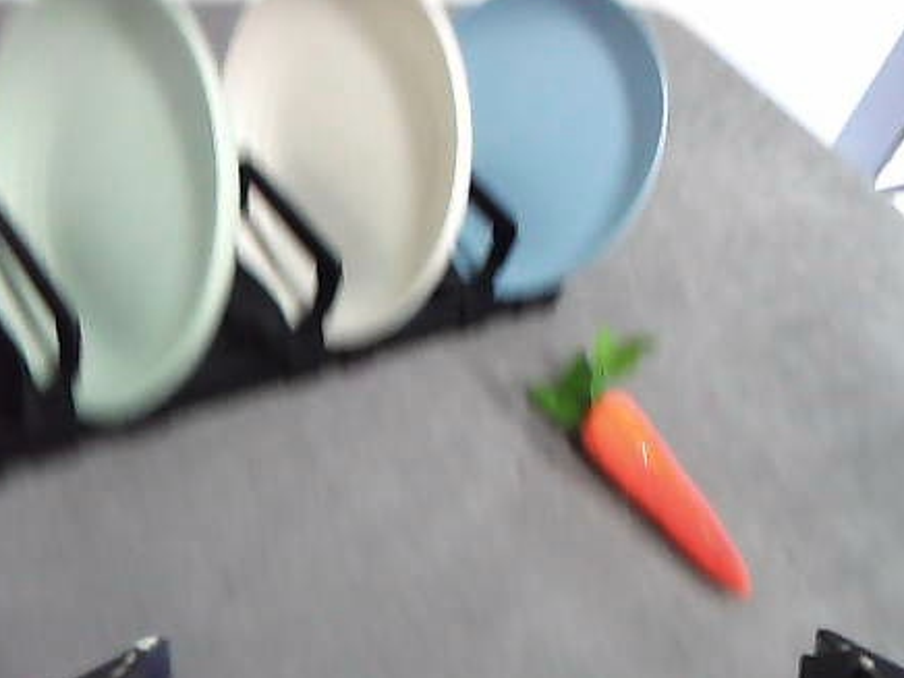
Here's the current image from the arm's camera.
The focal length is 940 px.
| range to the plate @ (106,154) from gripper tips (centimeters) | 44 |
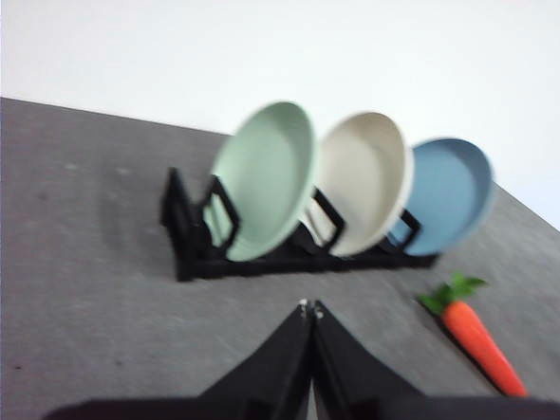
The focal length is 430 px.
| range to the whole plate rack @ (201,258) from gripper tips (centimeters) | 37 |
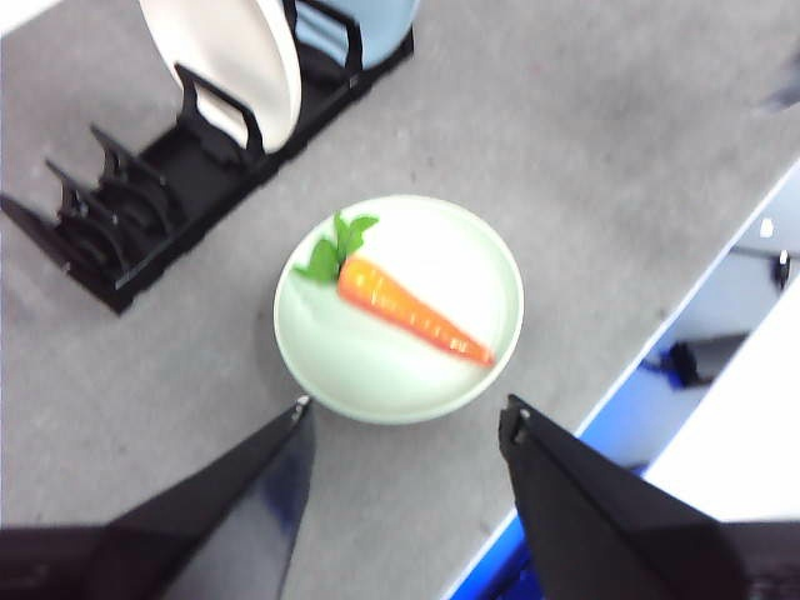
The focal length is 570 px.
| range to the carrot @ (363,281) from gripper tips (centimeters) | 34 |
